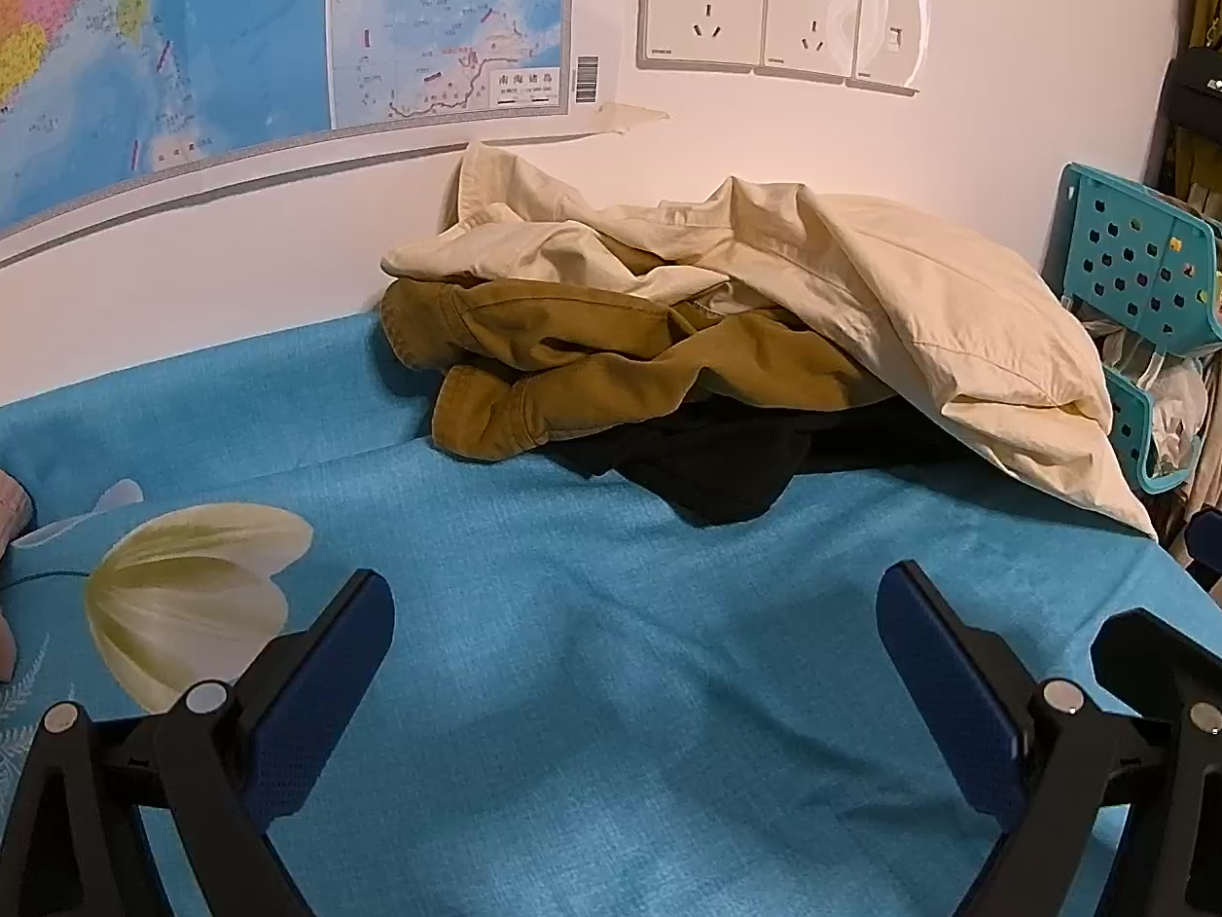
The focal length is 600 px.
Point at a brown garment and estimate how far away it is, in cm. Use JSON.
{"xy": [540, 363], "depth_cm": 27.2}
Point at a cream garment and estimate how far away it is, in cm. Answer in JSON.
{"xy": [940, 311], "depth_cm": 25.8}
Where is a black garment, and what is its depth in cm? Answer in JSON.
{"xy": [718, 460], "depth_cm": 28.4}
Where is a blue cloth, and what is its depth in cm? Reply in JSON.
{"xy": [637, 750], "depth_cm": 19.2}
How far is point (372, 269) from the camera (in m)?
0.369
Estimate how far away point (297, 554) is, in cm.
24.9
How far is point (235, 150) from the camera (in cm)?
28.9
